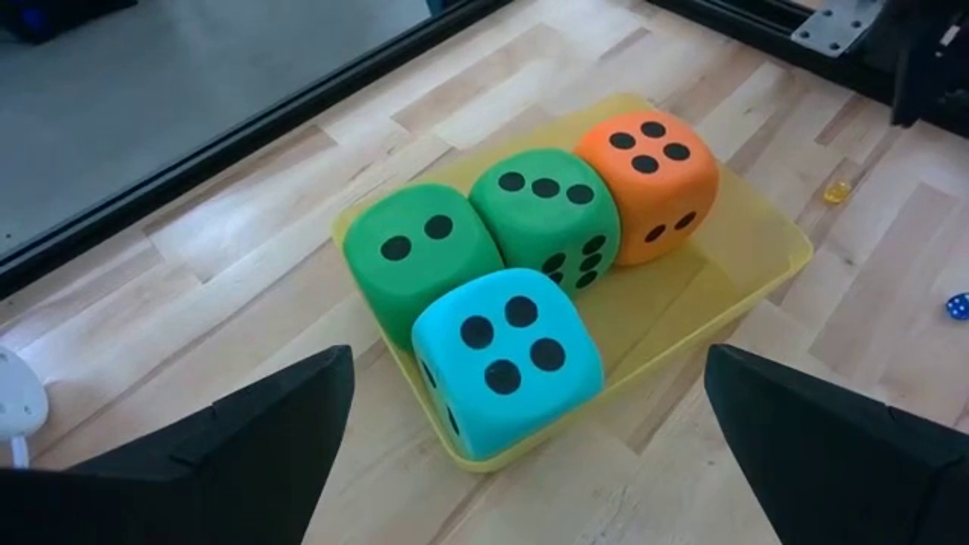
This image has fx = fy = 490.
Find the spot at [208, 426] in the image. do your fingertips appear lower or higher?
higher
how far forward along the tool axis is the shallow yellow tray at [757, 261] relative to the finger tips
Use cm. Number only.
25.5
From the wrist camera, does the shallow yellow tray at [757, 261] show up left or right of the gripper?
right
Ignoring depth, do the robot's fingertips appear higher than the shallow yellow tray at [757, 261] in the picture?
no
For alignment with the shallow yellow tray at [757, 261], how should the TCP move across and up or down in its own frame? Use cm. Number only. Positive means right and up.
19.2, -6.0
